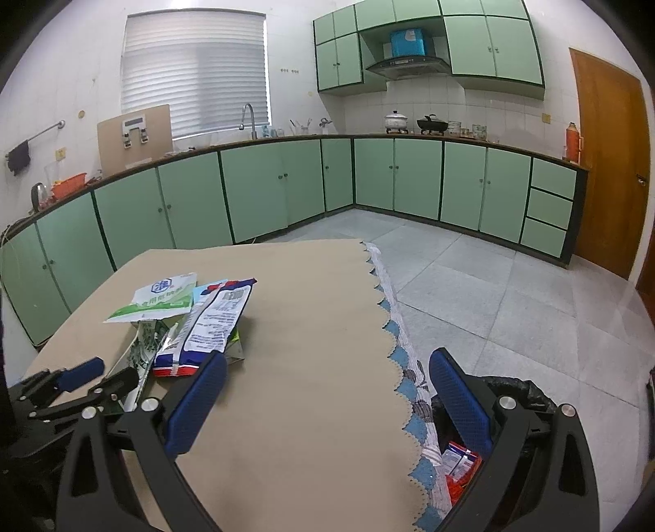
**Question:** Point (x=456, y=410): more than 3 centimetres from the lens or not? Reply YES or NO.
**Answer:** YES

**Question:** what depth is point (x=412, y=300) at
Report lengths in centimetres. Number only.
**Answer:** 110.9

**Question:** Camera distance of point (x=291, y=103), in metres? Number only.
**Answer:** 2.121

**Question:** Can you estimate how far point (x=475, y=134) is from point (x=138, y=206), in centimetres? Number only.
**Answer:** 240.2

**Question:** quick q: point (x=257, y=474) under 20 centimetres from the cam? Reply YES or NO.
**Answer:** YES

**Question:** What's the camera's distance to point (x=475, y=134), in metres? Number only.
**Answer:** 1.481

